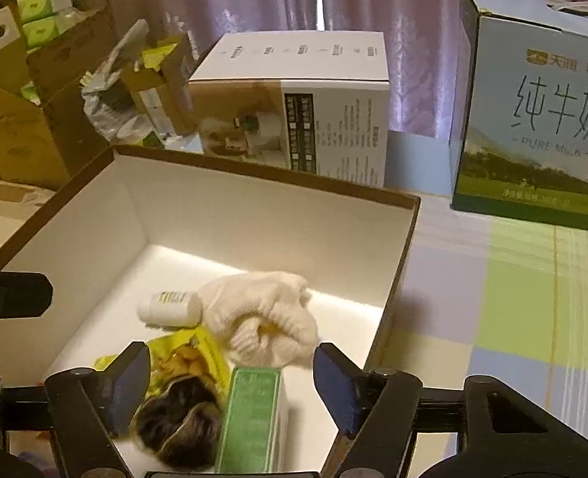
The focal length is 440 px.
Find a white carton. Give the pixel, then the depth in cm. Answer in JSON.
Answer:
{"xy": [303, 103], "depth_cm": 34.9}

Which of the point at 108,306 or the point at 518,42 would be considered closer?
the point at 518,42

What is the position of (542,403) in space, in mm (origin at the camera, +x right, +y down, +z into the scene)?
(177, 112, 257)

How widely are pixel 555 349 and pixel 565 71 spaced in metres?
0.21

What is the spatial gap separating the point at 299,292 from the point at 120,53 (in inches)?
32.05

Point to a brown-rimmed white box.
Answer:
(403, 244)

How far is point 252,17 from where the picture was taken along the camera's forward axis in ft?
4.02

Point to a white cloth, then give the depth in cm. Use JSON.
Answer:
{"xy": [262, 319], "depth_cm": 27.5}

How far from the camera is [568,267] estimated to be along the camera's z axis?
336mm

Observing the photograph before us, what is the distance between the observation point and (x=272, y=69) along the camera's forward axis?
0.35 metres

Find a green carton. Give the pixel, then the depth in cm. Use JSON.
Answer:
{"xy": [251, 419], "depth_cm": 21.9}

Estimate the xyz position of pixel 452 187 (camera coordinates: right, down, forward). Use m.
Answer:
(0.152, -0.048, 0.399)

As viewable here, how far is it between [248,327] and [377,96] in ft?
0.67

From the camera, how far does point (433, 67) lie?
1152mm

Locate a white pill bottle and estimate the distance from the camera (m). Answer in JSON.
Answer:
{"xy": [171, 308], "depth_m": 0.303}

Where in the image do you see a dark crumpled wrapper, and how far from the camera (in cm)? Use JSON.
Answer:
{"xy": [180, 421], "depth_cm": 22.5}

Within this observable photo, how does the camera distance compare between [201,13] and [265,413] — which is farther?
[201,13]

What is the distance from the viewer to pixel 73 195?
29.4cm

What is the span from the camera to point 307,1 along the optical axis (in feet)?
3.64

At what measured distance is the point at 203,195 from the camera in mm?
309

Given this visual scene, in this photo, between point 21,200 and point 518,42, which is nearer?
point 518,42

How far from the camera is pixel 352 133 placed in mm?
362

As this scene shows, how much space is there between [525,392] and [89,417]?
29.0 centimetres
